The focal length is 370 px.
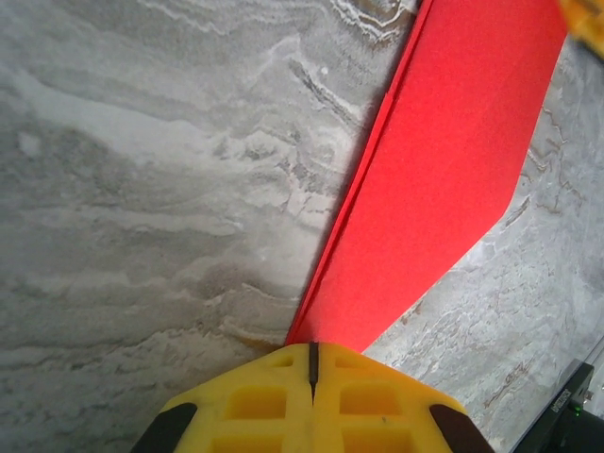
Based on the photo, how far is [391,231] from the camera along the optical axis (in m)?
0.10

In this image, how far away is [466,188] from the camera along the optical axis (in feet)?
0.42

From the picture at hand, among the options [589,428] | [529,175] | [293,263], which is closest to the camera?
[293,263]

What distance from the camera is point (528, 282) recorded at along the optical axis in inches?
8.00

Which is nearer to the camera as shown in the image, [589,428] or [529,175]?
[529,175]

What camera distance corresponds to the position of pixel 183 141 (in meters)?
0.06

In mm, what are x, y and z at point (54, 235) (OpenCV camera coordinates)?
(-36, 1, 52)

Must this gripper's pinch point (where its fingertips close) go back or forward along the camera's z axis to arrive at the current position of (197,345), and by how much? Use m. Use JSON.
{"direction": "back", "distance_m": 0.020}

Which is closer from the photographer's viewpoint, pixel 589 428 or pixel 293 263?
pixel 293 263

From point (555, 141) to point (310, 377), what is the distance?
173 millimetres

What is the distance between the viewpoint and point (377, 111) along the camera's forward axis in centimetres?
8.9

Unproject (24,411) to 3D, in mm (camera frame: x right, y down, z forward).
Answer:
(-43, 28, 55)

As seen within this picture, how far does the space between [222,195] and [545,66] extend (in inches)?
5.72

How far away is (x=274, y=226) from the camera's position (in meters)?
0.08

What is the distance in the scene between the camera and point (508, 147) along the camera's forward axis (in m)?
0.14

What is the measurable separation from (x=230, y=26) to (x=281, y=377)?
0.07 m

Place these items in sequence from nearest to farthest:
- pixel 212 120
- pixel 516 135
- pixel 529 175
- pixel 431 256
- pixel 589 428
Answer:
pixel 212 120
pixel 431 256
pixel 516 135
pixel 529 175
pixel 589 428

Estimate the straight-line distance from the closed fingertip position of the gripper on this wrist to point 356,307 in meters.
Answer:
0.02

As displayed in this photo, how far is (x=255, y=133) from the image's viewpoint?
0.227ft

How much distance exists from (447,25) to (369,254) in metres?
0.06

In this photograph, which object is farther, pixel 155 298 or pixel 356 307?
pixel 356 307

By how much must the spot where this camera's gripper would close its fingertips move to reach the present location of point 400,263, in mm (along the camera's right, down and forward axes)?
(27, -24, 18)

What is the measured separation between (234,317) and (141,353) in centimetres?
1.9

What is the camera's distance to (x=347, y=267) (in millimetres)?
95

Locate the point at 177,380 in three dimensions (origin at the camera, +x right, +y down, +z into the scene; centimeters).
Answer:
(-2.5, 3.0, 7.2)

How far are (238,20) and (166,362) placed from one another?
0.06 metres

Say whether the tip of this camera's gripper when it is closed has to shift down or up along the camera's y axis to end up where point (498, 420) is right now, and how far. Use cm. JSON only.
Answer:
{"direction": "down", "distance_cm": 8.9}
